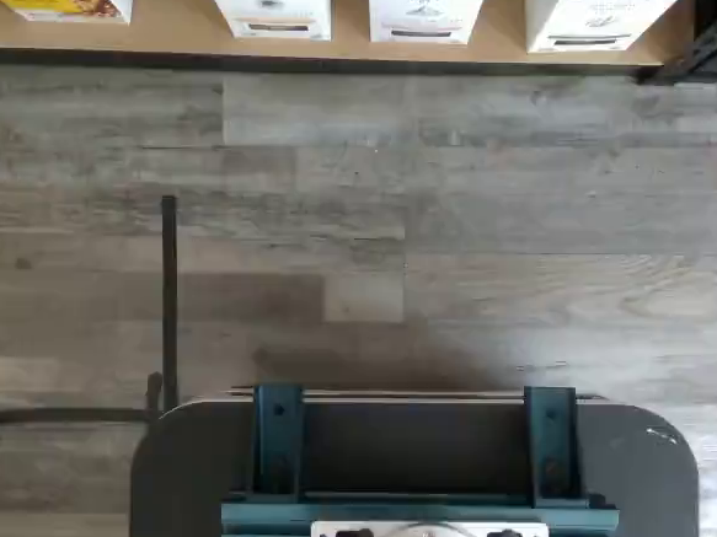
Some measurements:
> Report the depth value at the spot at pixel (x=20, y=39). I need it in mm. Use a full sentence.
The spot at pixel (x=20, y=39) appears at a camera distance of 934 mm.
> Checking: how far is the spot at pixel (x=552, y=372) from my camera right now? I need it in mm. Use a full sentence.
The spot at pixel (x=552, y=372) is at a depth of 979 mm.
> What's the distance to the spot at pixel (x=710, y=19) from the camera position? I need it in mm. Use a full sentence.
Looking through the camera, the spot at pixel (x=710, y=19) is about 895 mm away.
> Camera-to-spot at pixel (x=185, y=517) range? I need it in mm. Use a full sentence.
In this image, the depth of the spot at pixel (x=185, y=517) is roughly 658 mm.
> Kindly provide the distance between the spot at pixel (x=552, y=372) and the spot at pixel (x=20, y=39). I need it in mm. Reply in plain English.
Straight-line distance, the spot at pixel (x=552, y=372) to the spot at pixel (x=20, y=39): 798 mm.
